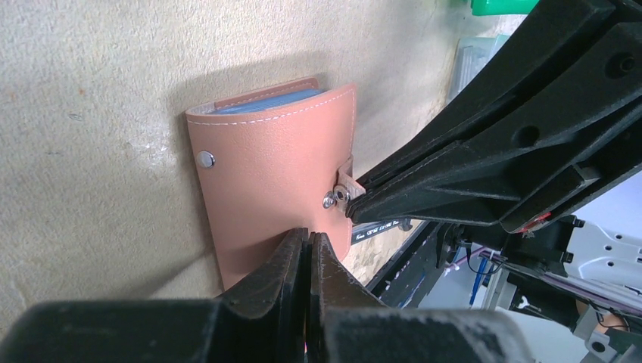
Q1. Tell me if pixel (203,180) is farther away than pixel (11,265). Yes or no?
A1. Yes

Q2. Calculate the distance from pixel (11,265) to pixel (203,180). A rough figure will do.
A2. 6 cm

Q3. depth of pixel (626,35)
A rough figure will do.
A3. 10 cm

